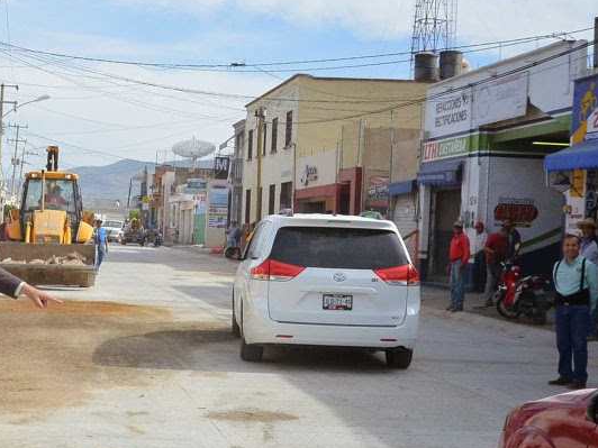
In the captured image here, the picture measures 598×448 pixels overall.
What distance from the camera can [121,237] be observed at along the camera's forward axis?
78913 mm

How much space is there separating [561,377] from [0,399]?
6.13 metres

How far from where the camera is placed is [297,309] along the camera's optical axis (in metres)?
11.5

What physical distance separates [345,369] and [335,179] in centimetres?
3219

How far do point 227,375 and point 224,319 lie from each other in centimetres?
612

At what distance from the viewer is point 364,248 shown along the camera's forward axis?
11.7 metres

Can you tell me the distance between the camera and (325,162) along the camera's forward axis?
45613 mm

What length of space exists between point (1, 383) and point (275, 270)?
3283mm

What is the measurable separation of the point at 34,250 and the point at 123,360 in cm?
1302

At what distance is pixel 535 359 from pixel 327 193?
102 ft

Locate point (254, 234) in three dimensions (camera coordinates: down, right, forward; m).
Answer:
(0.13, -0.56, 13.15)

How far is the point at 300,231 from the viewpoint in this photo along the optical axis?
1180cm

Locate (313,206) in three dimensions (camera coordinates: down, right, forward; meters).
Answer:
(-0.81, 0.61, 48.36)

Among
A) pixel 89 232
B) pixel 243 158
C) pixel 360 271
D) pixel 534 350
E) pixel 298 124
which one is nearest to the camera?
pixel 360 271

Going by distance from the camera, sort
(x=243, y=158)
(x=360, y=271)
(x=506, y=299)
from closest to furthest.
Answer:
(x=360, y=271)
(x=506, y=299)
(x=243, y=158)

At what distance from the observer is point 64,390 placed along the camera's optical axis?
9.66 m

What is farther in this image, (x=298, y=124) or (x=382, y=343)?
(x=298, y=124)

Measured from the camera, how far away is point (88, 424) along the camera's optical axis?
814cm

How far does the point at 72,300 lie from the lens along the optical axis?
63.0ft

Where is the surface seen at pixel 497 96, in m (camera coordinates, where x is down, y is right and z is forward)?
(-3.10, 4.78, 26.47)

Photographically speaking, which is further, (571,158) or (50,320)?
(571,158)

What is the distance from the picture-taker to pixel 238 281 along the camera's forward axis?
13.6 m
